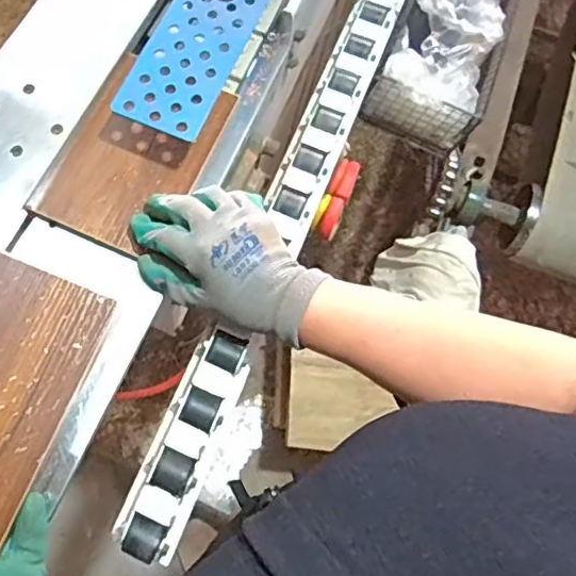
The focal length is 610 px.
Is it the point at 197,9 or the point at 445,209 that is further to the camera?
the point at 445,209

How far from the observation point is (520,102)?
149.2 centimetres

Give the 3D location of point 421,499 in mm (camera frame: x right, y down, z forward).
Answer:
(50, 81, 256)

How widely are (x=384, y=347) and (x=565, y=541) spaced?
8.51 inches

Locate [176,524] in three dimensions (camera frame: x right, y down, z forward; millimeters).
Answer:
(-84, 171, 461)

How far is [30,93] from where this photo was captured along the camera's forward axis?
0.514 metres

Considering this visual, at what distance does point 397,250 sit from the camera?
0.955 m

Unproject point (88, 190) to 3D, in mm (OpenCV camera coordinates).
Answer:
(-176, -87, 513)

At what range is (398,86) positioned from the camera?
698mm

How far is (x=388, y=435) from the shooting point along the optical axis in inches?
11.55

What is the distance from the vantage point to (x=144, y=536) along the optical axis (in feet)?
1.478

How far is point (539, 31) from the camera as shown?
65.62 inches

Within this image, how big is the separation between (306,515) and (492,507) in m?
0.075

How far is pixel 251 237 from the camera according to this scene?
1.526ft

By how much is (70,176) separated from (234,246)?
17.6 cm

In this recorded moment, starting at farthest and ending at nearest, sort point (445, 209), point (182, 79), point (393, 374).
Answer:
1. point (445, 209)
2. point (182, 79)
3. point (393, 374)

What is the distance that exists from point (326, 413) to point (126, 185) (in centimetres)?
73.4

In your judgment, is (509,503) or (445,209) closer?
(509,503)

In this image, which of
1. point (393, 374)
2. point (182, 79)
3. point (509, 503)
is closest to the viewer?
point (509, 503)

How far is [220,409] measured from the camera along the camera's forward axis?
490 mm

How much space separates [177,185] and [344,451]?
0.305 m

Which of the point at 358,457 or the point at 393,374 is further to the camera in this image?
the point at 393,374

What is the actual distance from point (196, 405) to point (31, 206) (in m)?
0.219
